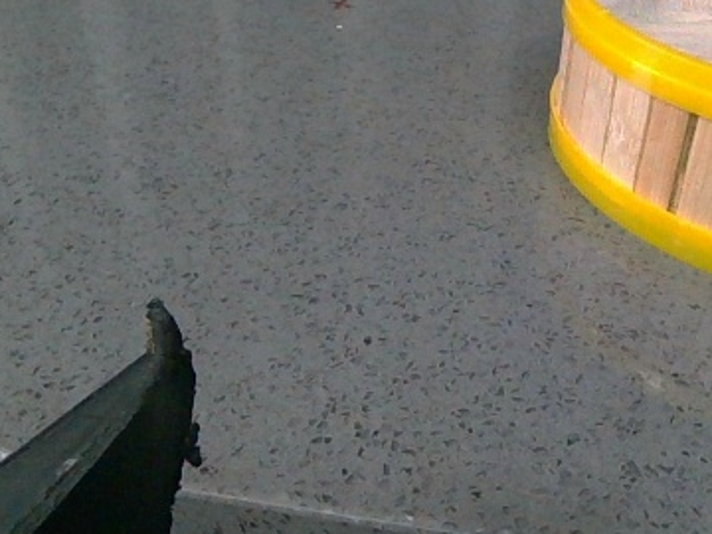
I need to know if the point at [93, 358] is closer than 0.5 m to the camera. yep
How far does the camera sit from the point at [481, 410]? 0.208 m
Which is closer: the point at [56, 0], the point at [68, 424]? the point at [68, 424]
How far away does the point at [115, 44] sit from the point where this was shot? 0.419 m
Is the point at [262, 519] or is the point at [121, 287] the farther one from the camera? the point at [121, 287]
